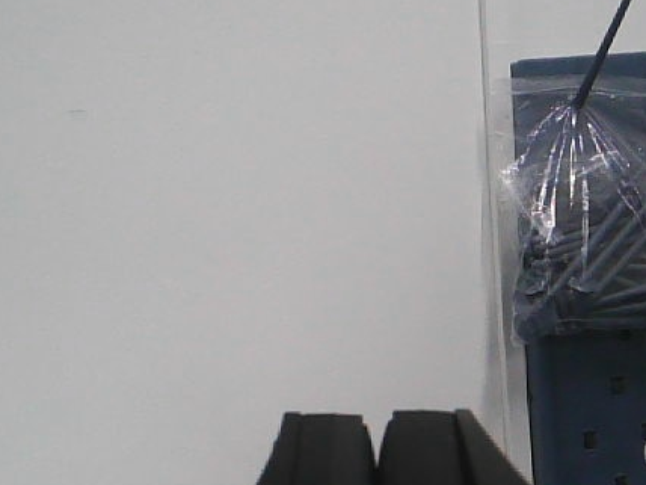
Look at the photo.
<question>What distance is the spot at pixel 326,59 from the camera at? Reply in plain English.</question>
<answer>In this image, the depth of the spot at pixel 326,59 is roughly 731 mm.</answer>
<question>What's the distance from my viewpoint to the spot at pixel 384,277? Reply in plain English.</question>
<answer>From the lens, the spot at pixel 384,277 is about 756 mm away.</answer>
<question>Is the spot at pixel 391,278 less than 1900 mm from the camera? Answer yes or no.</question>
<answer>Yes</answer>
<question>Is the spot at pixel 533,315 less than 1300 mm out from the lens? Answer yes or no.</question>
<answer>Yes</answer>
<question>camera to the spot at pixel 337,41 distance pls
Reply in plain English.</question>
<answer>The camera is separated from the spot at pixel 337,41 by 731 mm.</answer>
